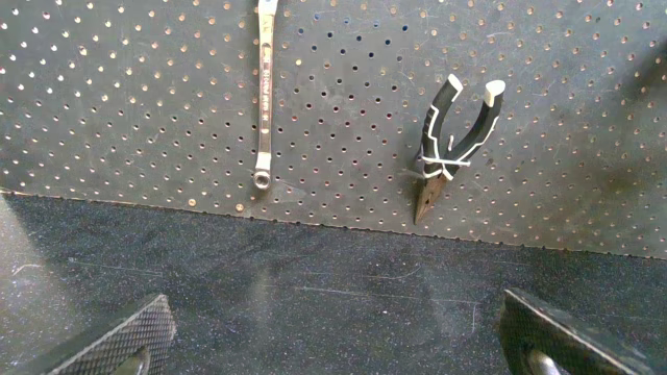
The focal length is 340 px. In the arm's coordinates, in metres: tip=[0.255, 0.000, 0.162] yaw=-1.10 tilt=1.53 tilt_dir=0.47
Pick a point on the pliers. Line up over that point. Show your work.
Pliers: pixel (433, 129)
Going straight down, the gripper lands: below the picture
Offset right in the picture ~ 0.083 m
Offset up in the picture ~ 0.228 m
Picture right, in the arm's axes = (cos(yaw), sin(yaw)) = (cos(-1.10), sin(-1.10)) = (0.454, -0.891)
Picture up, in the arm's axes = (-sin(yaw), cos(yaw)) = (0.891, 0.454)
Move = offset right * picture right + offset up * picture up = 0.083 * (0.454, -0.891) + 0.228 * (0.891, 0.454) = (0.241, 0.030) m
Goal = tip + move = (0.255, 0.000) + (0.241, 0.030) = (0.496, 0.030) m
Distance to move = sqrt(0.241**2 + 0.030**2) = 0.243 m
Lined up before the move (within 0.02 m)? 0.243 >= 0.02, so no
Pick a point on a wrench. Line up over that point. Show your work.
Wrench: pixel (266, 95)
Going straight down, the gripper lands: below the picture
Offset right in the picture ~ -0.071 m
Offset up in the picture ~ 0.242 m
Picture right, in the arm's axes = (cos(yaw), sin(yaw)) = (cos(-1.10), sin(-1.10)) = (0.454, -0.891)
Picture up, in the arm's axes = (-sin(yaw), cos(yaw)) = (0.891, 0.454)
Move = offset right * picture right + offset up * picture up = -0.071 * (0.454, -0.891) + 0.242 * (0.891, 0.454) = (0.183, 0.173) m
Goal = tip + move = (0.255, 0.000) + (0.183, 0.173) = (0.438, 0.173) m
Distance to move = sqrt(0.183**2 + 0.173**2) = 0.252 m
Lined up before the move (within 0.02 m)? 0.252 >= 0.02, so no
